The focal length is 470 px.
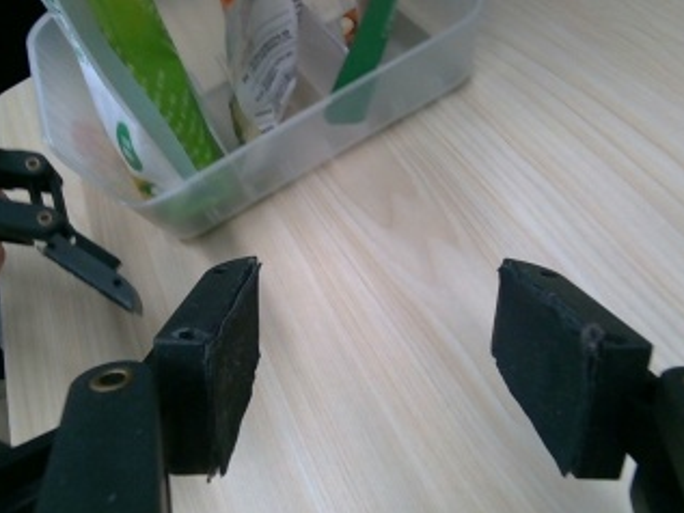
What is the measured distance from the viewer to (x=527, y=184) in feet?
0.810

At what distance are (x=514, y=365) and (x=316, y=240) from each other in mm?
177

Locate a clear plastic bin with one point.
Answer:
(382,100)

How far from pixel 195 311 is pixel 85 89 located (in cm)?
27.5

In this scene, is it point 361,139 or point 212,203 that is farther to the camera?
point 361,139

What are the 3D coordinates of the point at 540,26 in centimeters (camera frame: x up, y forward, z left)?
(14.6, 29.9, -12.6)

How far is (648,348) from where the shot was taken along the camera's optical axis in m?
0.069

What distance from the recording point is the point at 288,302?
249 mm

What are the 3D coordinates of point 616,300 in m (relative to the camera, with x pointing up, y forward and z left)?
(-0.019, 0.208, -0.120)

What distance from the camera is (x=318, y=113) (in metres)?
0.241

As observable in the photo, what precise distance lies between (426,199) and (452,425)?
11.8 cm

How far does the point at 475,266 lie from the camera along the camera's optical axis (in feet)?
0.763

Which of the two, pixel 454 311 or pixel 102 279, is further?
pixel 454 311

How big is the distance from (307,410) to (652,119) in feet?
0.757

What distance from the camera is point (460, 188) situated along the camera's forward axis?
25.6 cm

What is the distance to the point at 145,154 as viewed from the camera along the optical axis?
224 mm

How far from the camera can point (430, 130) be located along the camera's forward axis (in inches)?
11.02

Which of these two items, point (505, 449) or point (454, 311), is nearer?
point (505, 449)
